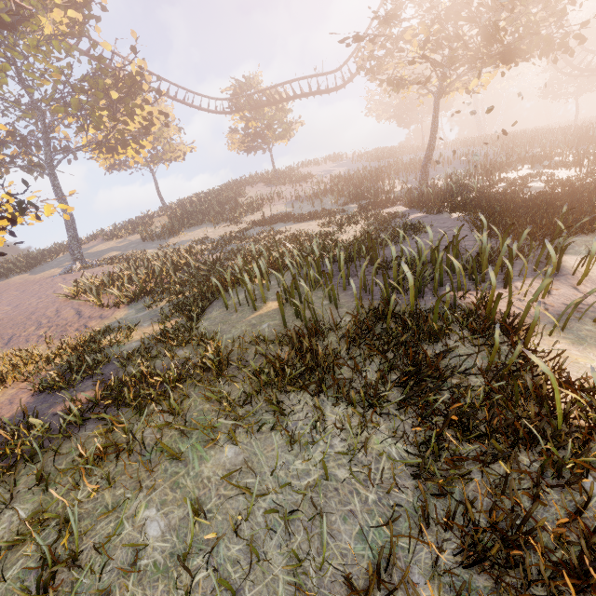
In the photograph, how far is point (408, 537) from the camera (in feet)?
8.79

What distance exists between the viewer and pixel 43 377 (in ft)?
20.2

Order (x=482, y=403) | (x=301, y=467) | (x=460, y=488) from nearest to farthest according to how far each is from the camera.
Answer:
(x=460, y=488) → (x=301, y=467) → (x=482, y=403)

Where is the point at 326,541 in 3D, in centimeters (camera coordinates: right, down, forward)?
(26, 220, 269)

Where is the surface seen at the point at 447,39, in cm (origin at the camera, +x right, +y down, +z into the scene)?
(732, -1266, 1460)

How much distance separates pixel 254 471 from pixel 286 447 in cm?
51

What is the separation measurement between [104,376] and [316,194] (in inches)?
956

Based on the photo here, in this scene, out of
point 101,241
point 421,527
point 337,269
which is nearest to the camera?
point 421,527

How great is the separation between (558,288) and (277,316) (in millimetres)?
5734

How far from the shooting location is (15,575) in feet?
8.04

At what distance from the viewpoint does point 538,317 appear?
4086mm

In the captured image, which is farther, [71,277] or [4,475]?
[71,277]

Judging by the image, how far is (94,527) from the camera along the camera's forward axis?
9.30ft

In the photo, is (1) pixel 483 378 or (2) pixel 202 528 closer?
(2) pixel 202 528

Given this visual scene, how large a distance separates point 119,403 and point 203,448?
202 centimetres

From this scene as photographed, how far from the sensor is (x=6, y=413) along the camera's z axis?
17.1 feet

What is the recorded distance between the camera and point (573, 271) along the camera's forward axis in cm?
648

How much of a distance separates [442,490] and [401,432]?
2.12ft

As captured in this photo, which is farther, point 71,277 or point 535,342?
point 71,277

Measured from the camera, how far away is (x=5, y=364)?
25.6ft

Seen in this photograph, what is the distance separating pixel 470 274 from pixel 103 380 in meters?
7.81

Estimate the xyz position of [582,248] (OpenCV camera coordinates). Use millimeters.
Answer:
(6944, -1216, 7273)

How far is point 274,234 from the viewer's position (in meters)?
18.6
